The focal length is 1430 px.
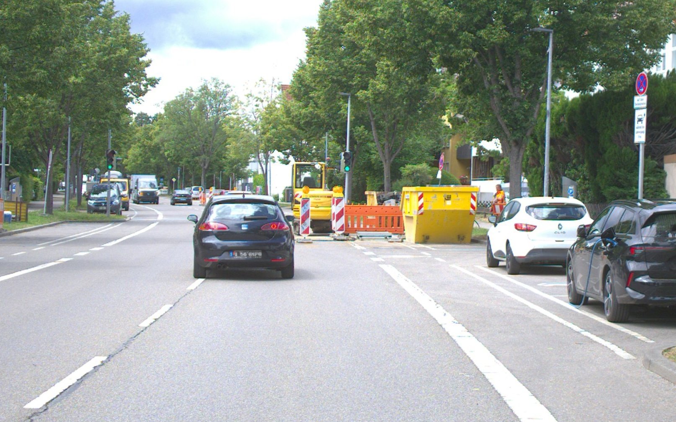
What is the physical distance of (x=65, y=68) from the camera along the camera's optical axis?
134 feet

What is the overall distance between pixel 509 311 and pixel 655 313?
2.46 meters

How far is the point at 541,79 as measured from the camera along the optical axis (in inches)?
1701

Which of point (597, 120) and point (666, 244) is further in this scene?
point (597, 120)

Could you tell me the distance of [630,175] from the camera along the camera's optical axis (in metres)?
42.9

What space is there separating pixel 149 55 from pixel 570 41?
90.1 feet

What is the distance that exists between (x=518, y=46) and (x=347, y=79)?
97.1ft

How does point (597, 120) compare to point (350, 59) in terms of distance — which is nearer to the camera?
point (597, 120)

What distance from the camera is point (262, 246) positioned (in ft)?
77.0

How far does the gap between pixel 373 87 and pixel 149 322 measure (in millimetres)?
55979

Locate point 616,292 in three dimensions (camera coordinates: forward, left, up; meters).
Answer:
(17.12, -3.33, -0.97)

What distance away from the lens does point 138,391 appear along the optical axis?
11033mm

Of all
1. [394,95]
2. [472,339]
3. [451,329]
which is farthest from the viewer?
[394,95]

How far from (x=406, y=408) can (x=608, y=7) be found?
106 feet

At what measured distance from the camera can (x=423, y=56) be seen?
42563mm

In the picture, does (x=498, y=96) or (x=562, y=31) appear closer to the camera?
(x=562, y=31)

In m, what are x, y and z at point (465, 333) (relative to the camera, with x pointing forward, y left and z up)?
(15.43, -1.38, -1.32)

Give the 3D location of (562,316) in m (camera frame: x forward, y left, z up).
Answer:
(17.92, -2.81, -1.31)

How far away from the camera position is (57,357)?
42.8 ft

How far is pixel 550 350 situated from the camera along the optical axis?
13946mm

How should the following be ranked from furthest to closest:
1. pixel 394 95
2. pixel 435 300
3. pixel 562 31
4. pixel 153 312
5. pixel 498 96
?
pixel 394 95, pixel 498 96, pixel 562 31, pixel 435 300, pixel 153 312

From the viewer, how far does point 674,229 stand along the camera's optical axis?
16151 mm

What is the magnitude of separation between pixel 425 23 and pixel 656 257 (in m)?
25.6
